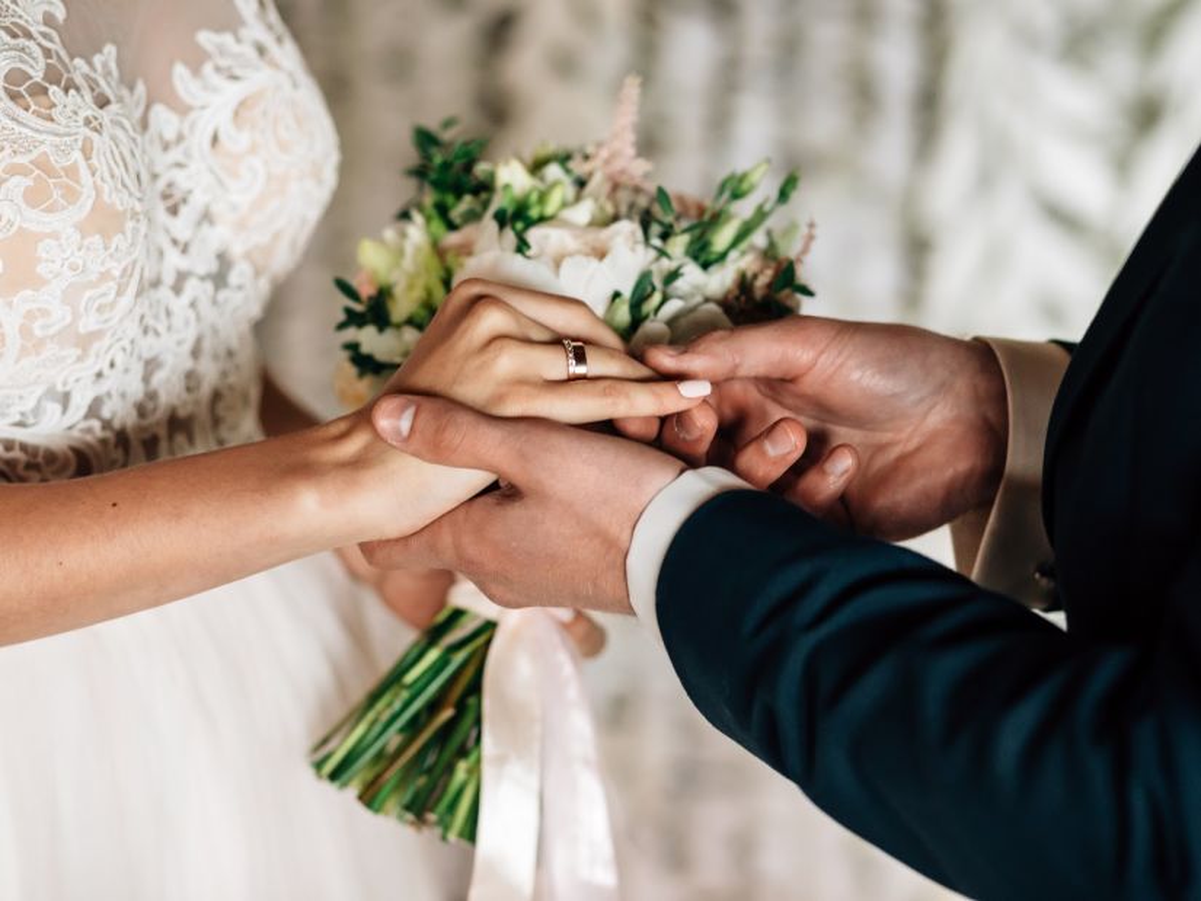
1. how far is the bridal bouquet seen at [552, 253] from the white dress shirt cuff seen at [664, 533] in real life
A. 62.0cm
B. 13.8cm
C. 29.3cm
B
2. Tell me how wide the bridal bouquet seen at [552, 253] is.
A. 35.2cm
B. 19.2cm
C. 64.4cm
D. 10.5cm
B
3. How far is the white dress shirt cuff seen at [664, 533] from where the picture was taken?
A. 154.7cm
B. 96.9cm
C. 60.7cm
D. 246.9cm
C
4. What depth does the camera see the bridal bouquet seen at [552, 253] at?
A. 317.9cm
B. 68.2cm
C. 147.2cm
B
